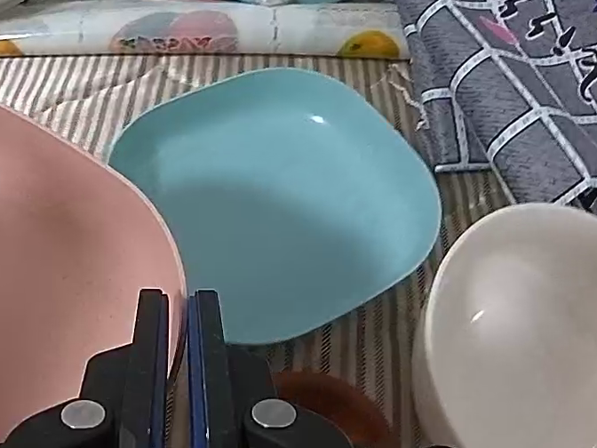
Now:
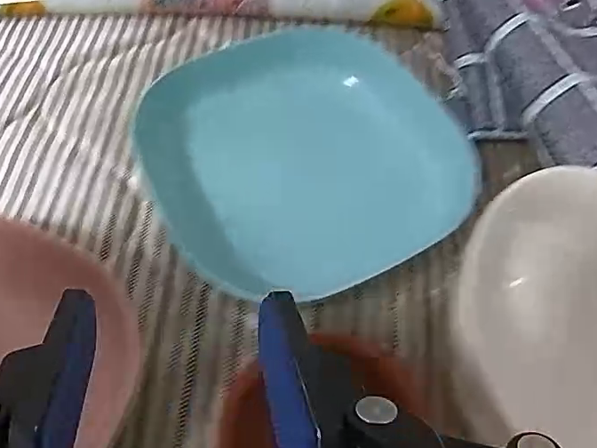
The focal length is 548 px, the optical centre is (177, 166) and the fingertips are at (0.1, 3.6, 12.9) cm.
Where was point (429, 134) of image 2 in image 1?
[394, 169]
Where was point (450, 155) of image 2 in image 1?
[416, 188]
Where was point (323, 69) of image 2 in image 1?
[290, 108]
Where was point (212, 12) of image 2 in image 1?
[180, 51]
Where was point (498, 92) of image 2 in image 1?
[463, 126]
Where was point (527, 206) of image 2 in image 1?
[490, 244]
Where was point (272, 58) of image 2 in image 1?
[240, 98]
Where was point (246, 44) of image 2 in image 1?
[215, 85]
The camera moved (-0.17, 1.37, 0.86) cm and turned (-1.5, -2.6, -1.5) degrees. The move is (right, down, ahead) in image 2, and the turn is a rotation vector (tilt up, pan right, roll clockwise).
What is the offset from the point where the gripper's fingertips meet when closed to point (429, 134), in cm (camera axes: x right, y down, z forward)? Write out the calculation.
Match in image 1: (394, 169)
Lens distortion: too large to triangulate
Estimated depth ≈ 23.9 cm
Right of the camera ≈ 11.9 cm
Down from the camera ≈ -1.5 cm
From the fingertips = (right, down, depth) - fingertips = (11.9, -1.5, 23.9) - (0.1, 3.6, 12.9) = (11.8, -5.1, 11.0) cm
Between the fingers? no
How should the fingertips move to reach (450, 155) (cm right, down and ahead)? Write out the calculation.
Match in image 1: (416, 188)
Lens distortion: too large to triangulate
Estimated depth ≈ 22.6 cm
Right of the camera ≈ 12.4 cm
Down from the camera ≈ -0.5 cm
From the fingertips = (right, down, depth) - fingertips = (12.4, -0.5, 22.6) - (0.1, 3.6, 12.9) = (12.3, -4.1, 9.7) cm
Between the fingers? no
